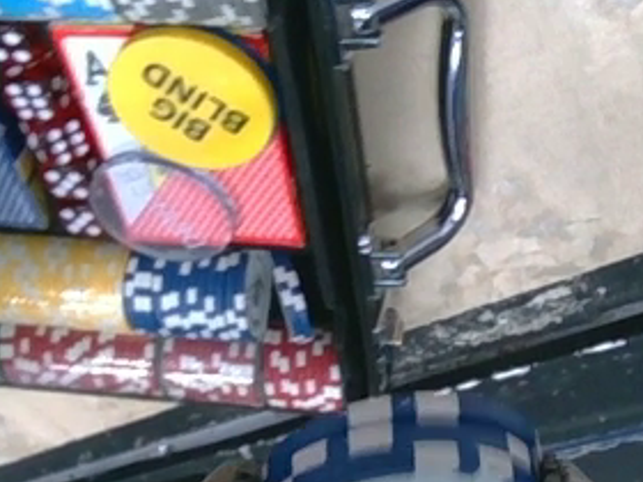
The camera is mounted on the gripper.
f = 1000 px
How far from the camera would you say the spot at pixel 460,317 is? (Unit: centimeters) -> 41.5
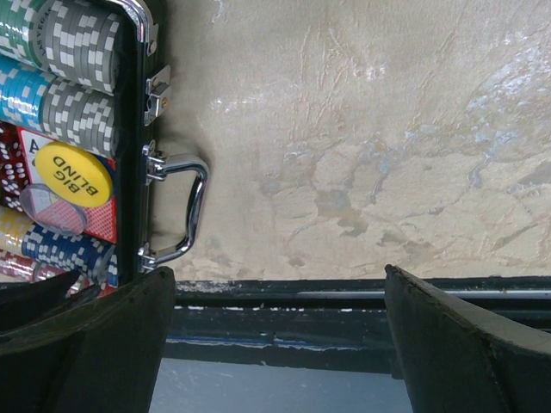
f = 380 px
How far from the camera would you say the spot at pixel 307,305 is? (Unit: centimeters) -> 35.4
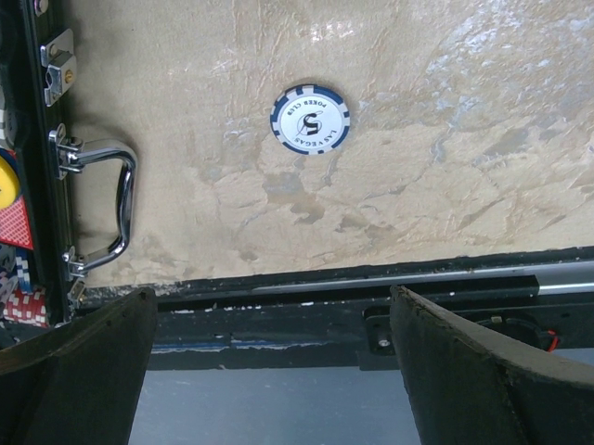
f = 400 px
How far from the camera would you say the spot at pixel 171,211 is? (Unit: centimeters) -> 27.1
